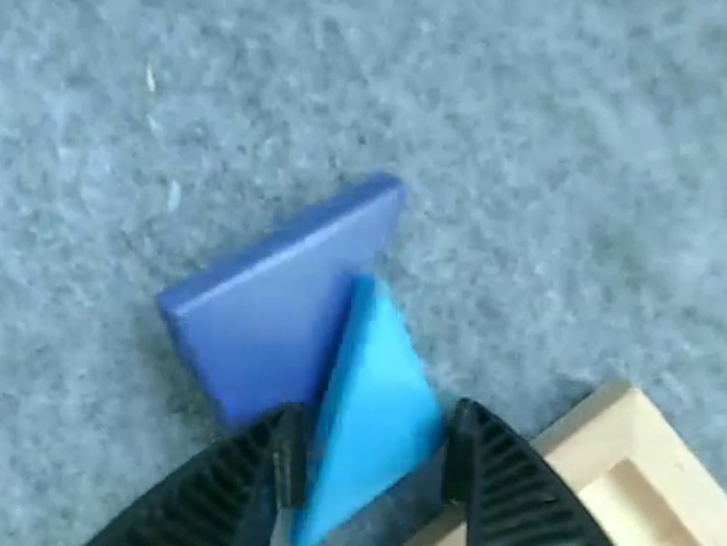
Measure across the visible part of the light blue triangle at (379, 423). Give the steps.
Actual size ~ 2.4 cm
Edges: (319, 408), (440, 438)
Size in pixels = sqrt((440 - 319)**2 + (438 - 408)**2) = 125 px
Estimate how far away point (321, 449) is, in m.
0.112
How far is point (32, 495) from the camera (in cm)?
12.8
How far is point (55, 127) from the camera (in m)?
0.119
